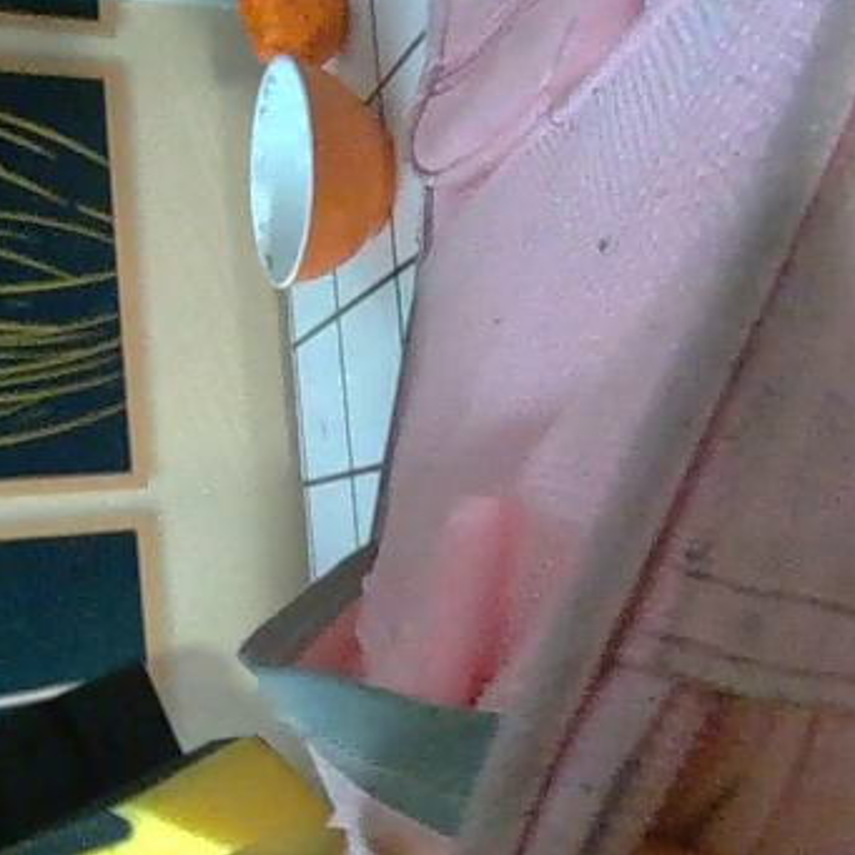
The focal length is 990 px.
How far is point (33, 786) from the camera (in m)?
0.22
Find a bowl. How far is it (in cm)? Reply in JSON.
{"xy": [322, 146], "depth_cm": 47.3}
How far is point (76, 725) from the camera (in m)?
0.23
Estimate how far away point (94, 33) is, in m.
0.76
